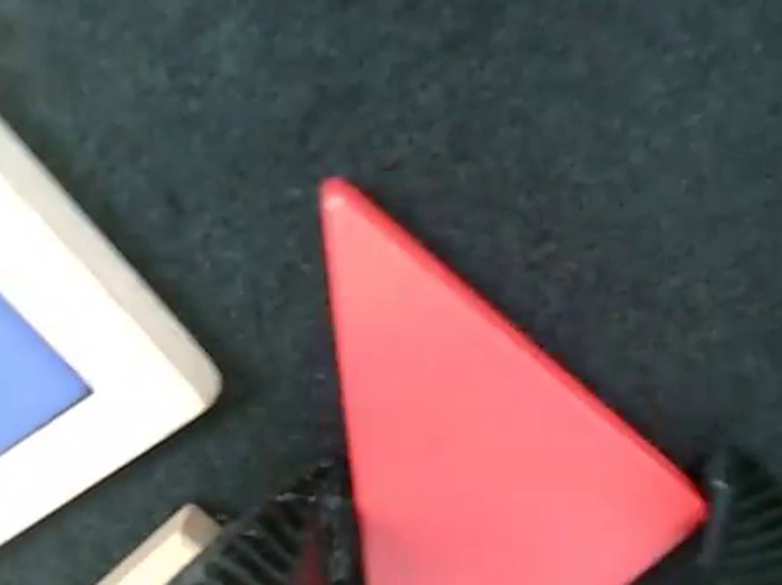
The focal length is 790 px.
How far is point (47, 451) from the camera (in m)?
0.106
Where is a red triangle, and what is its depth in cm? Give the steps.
Pixel: (512, 502)
Edge pixels: (353, 476), (647, 442)
Span in pixels = sqrt((647 - 353)**2 + (476 - 442)**2) = 296 px
Physical span ~ 3.9 cm
Distance from the camera = focal length * physical span / span in pixels = 790 * 3.9 / 296 = 10.4 cm
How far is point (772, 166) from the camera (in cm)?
9.6
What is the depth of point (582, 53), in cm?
9.0
